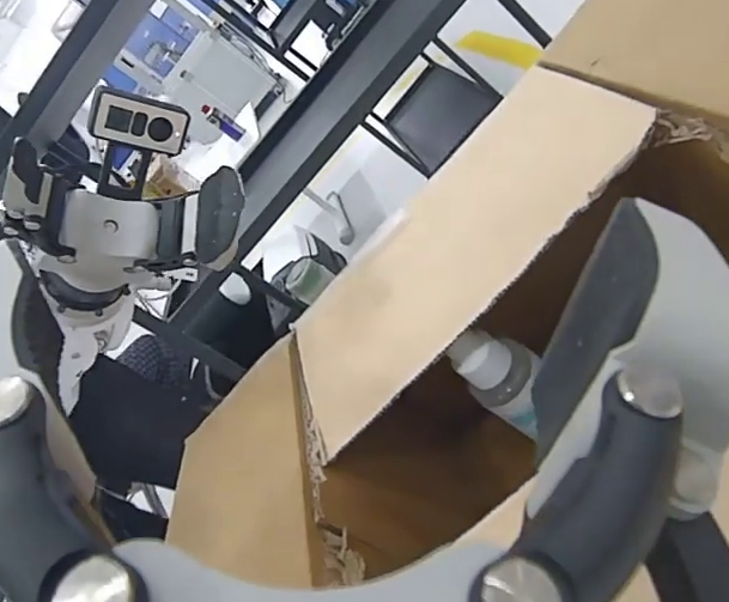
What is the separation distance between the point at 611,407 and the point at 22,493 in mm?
72

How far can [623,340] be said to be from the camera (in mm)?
84

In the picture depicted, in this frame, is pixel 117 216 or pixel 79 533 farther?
pixel 117 216

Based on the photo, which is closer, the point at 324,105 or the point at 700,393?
the point at 700,393

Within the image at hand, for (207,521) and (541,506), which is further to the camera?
(207,521)

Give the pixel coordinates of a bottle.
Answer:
(496,376)

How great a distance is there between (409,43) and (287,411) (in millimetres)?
528

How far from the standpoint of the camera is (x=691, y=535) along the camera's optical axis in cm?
8.7

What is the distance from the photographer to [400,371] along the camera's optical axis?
0.915ft

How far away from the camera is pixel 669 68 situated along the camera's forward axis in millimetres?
232

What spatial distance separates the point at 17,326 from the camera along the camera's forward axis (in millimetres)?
91

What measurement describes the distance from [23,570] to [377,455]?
0.276m

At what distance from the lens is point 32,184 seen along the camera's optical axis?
0.300 m

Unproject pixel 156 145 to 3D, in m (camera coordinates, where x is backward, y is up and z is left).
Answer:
(-0.385, 0.101, 0.147)

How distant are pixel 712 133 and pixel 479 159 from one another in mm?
125

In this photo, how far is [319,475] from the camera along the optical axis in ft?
0.980

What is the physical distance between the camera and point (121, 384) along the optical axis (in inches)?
37.30

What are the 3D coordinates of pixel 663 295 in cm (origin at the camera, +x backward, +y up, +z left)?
(-8.2, 0.0, -4.1)
